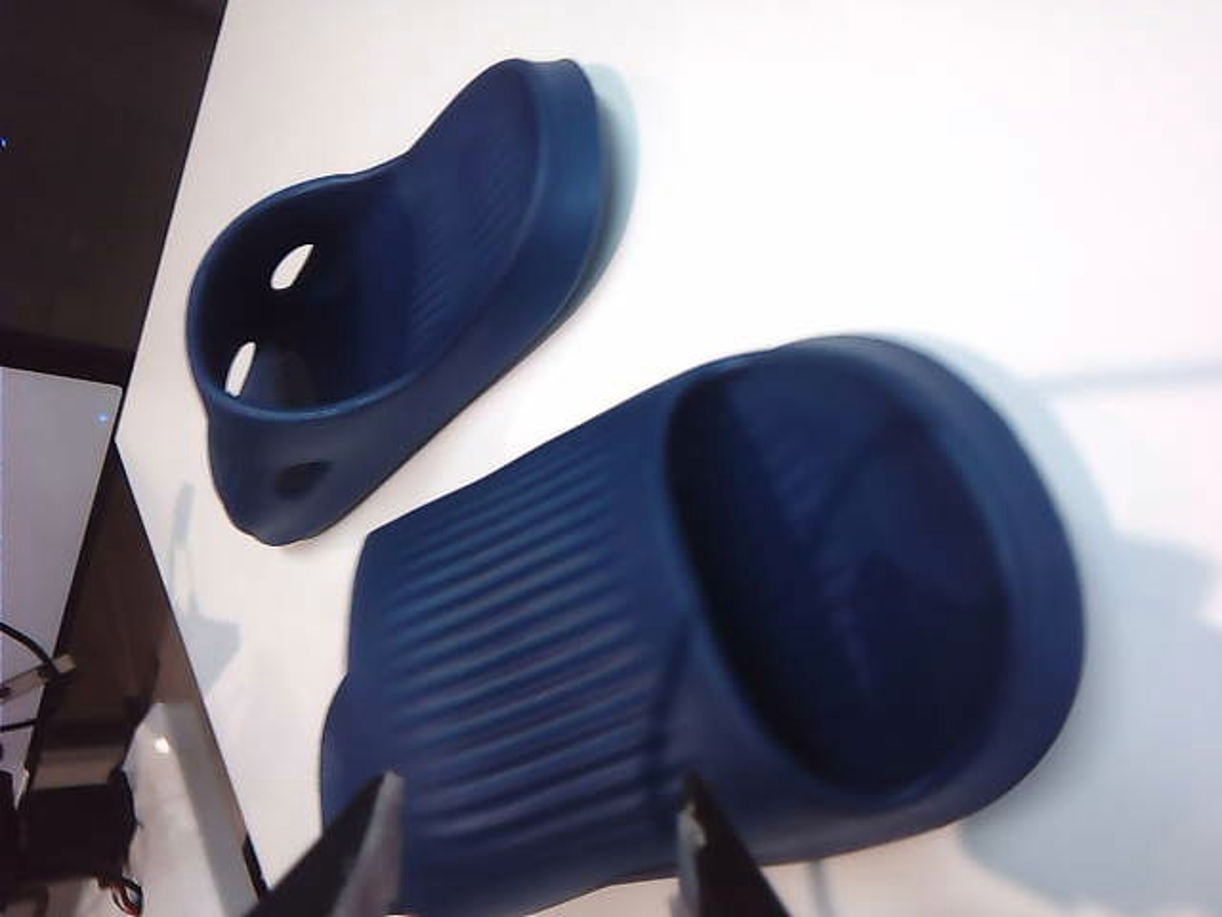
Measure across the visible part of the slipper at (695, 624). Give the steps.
Real size: about 16.0 cm
Edges: (333, 705), (1066, 542)
Apparent size = sqrt((1066 - 333)^2 + (705 - 542)^2) = 751 px
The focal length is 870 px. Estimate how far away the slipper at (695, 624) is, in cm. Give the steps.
Depth = focal length * real size / apparent size = 870 * 16.0 / 751 = 18.5 cm
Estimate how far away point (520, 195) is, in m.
0.27
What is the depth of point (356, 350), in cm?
37.9
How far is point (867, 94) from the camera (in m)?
0.22
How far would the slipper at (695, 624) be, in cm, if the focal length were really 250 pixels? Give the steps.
Depth = focal length * real size / apparent size = 250 * 16.0 / 751 = 5.3 cm
